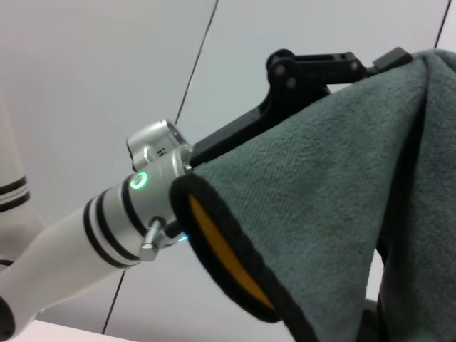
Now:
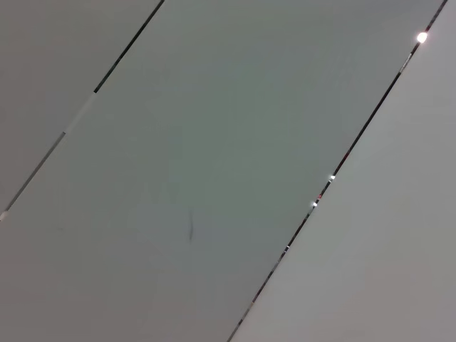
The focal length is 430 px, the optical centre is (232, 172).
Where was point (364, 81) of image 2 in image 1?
out of view
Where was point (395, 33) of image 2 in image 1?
out of view
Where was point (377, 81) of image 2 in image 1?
out of view
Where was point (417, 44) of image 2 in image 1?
out of view
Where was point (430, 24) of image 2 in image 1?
out of view
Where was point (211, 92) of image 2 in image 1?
out of view
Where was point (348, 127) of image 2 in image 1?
out of view
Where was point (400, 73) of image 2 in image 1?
out of view
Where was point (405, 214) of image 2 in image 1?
out of view
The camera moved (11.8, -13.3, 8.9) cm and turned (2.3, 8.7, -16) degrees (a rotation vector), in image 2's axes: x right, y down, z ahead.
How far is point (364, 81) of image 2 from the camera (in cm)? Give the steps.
Same point in image 1: out of view, so can't triangulate
Estimated depth ≈ 73.3 cm
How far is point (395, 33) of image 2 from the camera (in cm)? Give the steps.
Same point in image 1: out of view, so can't triangulate
Estimated depth ≈ 74.4 cm
